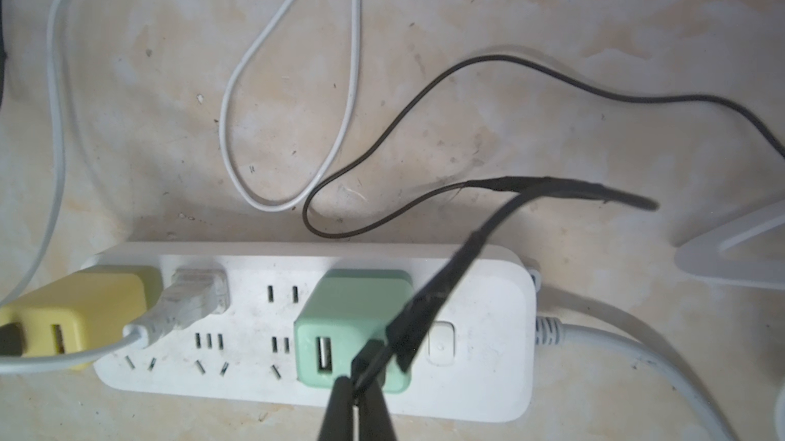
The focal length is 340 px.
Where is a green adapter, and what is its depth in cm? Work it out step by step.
Location: (358, 300)
Edges: (307, 301), (374, 339)
Span in the image = √((374 - 307)² + (339 - 301)²) = 77 px
Physical span ≈ 2.9 cm
Depth = focal length · physical span / span in the image = 340 · 2.9 / 77 = 12.8 cm
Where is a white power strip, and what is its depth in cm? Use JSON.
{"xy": [231, 357], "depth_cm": 17.3}
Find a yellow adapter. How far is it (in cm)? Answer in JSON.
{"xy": [74, 314], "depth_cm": 13.2}
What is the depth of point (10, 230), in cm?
21.9
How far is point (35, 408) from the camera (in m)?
0.242
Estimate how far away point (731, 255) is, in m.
0.153
